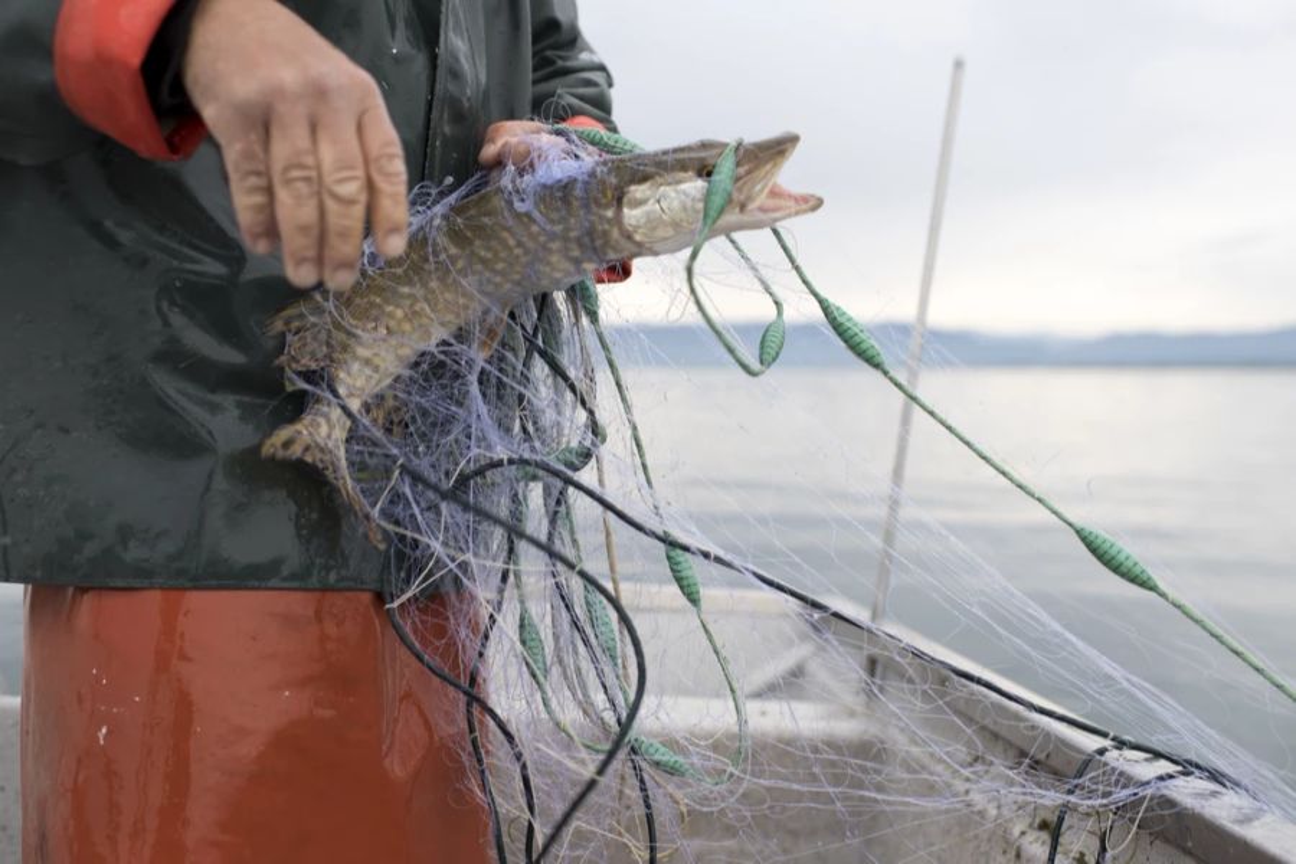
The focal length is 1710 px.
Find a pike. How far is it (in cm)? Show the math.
Location: (507, 271)
Edge pixels: (261, 448), (788, 133)
Size in the image = sqrt((788 - 261)^2 + (448 - 133)^2) = 614 px
Actual size ≈ 37.4 cm
Depth = focal length * actual size / size in the image = 1710 * 37.4 / 614 = 104.2 cm
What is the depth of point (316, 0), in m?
1.042
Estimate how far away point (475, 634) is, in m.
1.187
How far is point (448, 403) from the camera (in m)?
1.121
